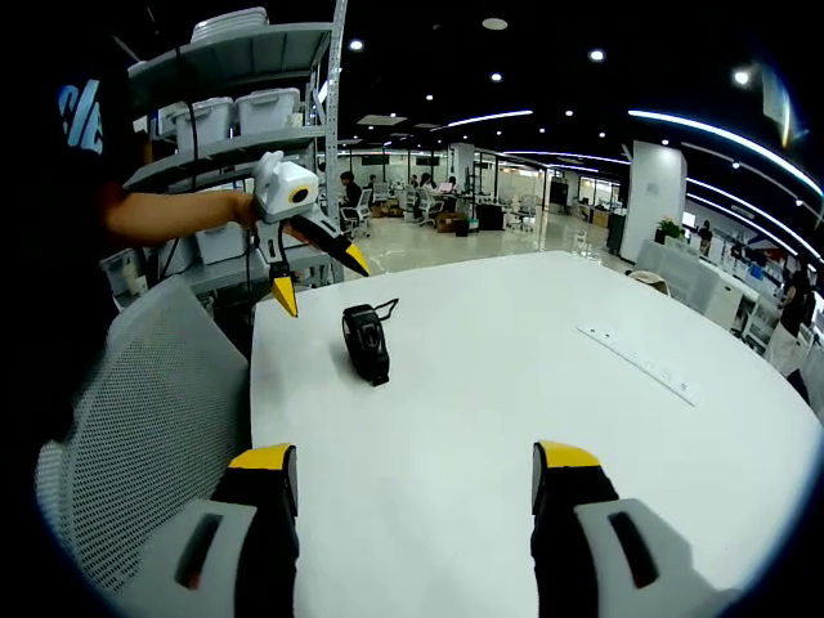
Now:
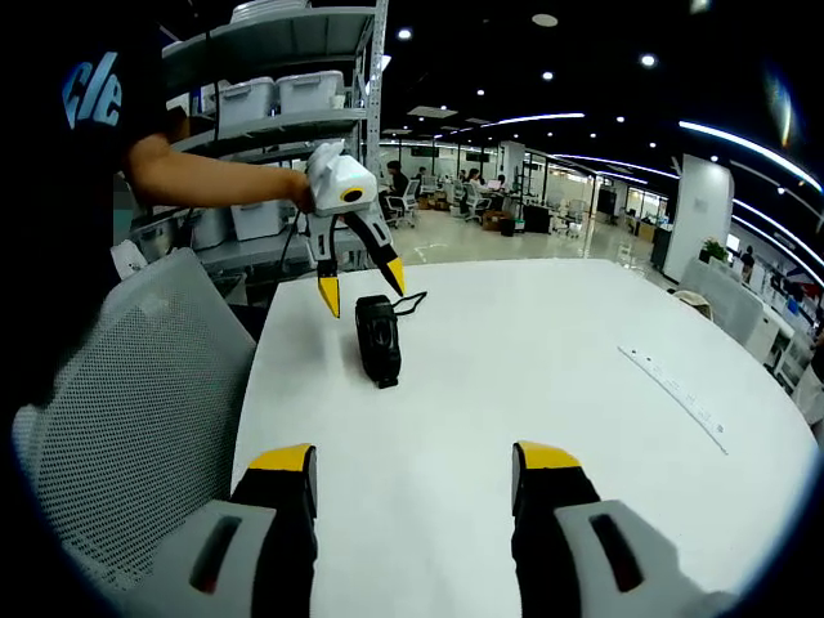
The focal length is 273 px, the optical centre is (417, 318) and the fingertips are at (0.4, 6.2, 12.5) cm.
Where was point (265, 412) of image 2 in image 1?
[273, 420]
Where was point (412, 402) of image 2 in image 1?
[404, 396]
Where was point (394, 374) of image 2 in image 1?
[385, 372]
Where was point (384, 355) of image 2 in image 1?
[373, 357]
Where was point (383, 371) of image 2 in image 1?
[374, 371]
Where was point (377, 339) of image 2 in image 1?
[368, 342]
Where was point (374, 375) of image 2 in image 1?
[366, 375]
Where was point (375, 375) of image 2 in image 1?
[368, 375]
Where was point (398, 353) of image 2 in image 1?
[386, 354]
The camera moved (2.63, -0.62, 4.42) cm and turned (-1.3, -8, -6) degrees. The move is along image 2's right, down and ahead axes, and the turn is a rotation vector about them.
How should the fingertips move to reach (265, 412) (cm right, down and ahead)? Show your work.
Same point in image 1: (273, 420)
Lens distortion: significant, but it mostly cancels in the depth
Without the rotation = (273, 420) rotated by (1.3, 8, 6) degrees = (311, 394)
Disparity in x = 311 - 265 = 46 px
Pixels from centre = 311 - 417 = -106 px
Depth = (focal length * move right - pixels from centre * move ahead) / disparity = (273 * 2.63 - (-106) * 4.42) / 46 = (717.99 - (-468.52)) / 46 = 1186.51 / 46 = 25.8 cm
Right of the camera: about -16.9 cm
Down from the camera: about 10.6 cm
Offset = (right, down, depth) - fingertips = (-16.9, 10.6, 25.8) - (0.4, 6.2, 12.5) = (-17.3, 4.4, 13.3) cm
Between the fingers? no
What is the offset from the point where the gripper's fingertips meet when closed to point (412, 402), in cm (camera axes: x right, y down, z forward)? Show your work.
Same point in image 1: (404, 396)
Lens distortion: small
Without the rotation = (404, 396) rotated by (1.3, 8, 6) degrees = (434, 390)
Disparity in x = 434 - 412 = 22 px
Pixels from centre = 434 - 417 = 17 px
Depth = (focal length * move right - pixels from centre * move ahead) / disparity = (273 * 2.63 - 17 * 4.42) / 22 = (717.99 - 75.14) / 22 = 642.85 / 22 = 29.2 cm
Right of the camera: about -0.5 cm
Down from the camera: about 9.3 cm
Offset = (right, down, depth) - fingertips = (-0.5, 9.3, 29.2) - (0.4, 6.2, 12.5) = (-0.9, 3.1, 16.7) cm
Between the fingers? no
